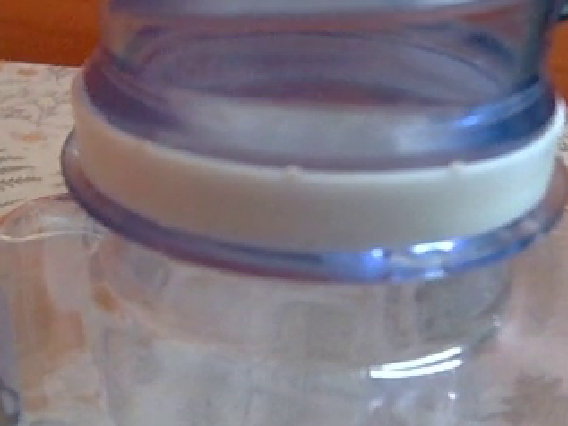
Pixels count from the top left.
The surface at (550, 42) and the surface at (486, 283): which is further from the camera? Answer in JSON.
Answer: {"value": "surface at (550, 42)"}
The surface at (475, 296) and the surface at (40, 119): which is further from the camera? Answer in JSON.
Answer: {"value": "surface at (40, 119)"}
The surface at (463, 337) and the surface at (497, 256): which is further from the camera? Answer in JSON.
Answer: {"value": "surface at (497, 256)"}
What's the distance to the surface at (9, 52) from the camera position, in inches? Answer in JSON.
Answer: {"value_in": 28.2}
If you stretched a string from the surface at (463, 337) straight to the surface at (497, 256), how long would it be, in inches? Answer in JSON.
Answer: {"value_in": 3.0}
